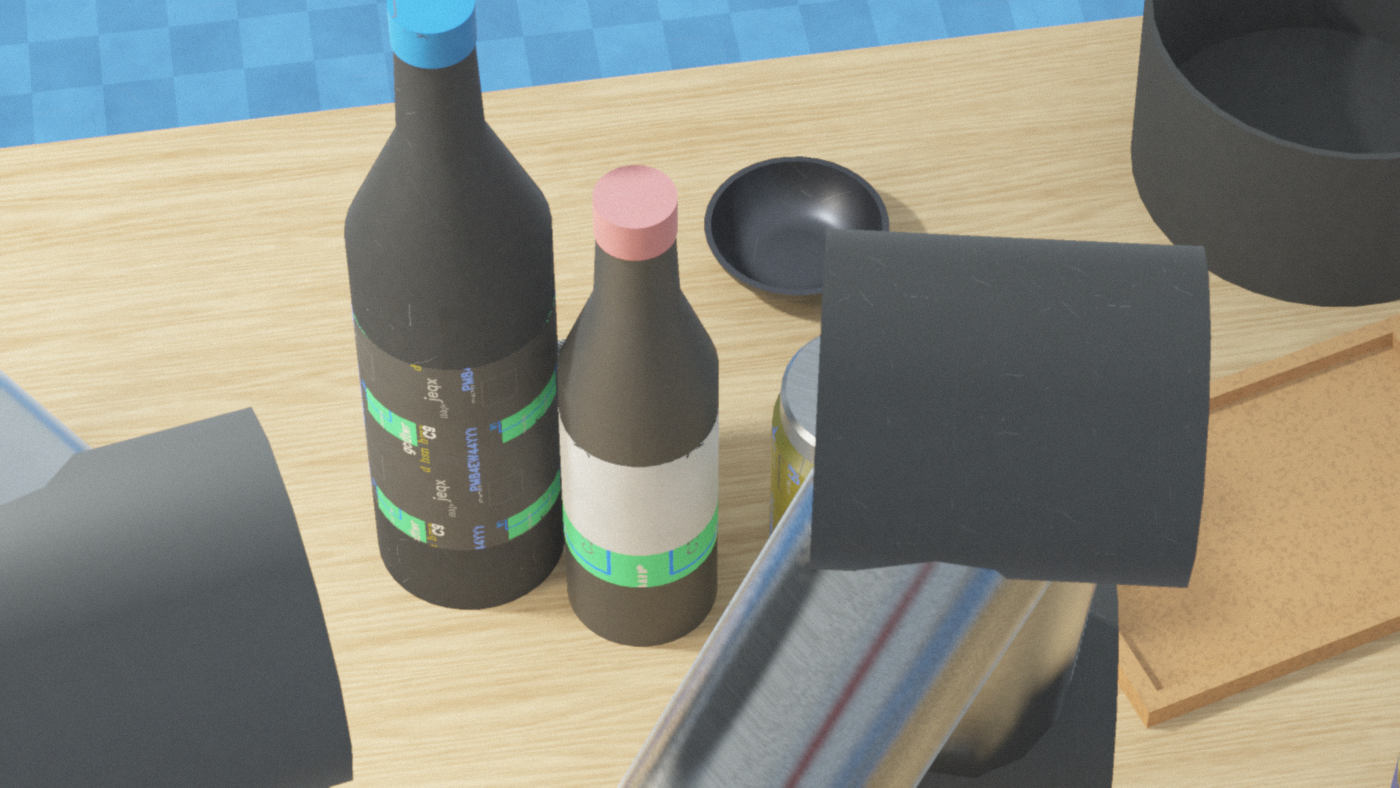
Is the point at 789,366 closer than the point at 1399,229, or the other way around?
the point at 789,366

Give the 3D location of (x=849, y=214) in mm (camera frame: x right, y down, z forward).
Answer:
(64, -77, 1596)

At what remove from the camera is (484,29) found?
2740mm

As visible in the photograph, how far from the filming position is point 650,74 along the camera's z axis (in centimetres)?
166.4

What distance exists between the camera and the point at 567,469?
1.407m

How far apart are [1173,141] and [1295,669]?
0.238m

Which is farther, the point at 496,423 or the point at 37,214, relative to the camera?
the point at 37,214

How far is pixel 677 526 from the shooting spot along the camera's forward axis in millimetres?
1413

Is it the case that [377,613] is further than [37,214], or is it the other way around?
[37,214]

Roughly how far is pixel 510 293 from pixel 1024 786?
11.11 inches

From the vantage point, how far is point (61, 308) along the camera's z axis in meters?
1.577

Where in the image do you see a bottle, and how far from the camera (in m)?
[455,332], 1.346 m

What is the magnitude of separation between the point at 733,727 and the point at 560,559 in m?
0.505

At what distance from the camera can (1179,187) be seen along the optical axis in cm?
157.2

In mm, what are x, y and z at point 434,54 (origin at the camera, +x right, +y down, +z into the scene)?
(-90, -115, 1267)

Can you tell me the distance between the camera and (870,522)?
944 mm

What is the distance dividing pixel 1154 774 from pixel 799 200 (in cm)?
31.6

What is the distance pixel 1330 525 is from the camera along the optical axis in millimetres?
1502
